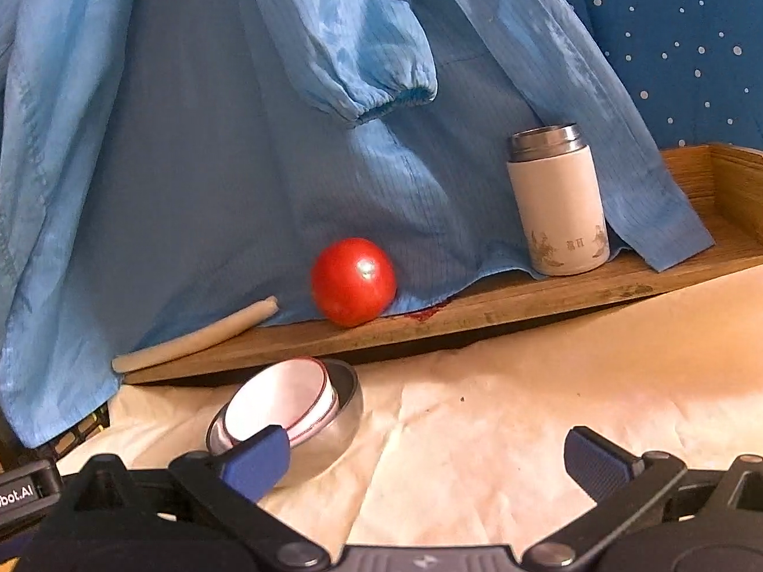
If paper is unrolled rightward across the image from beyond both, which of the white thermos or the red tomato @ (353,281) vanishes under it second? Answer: the white thermos
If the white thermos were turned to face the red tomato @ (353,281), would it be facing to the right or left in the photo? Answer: left
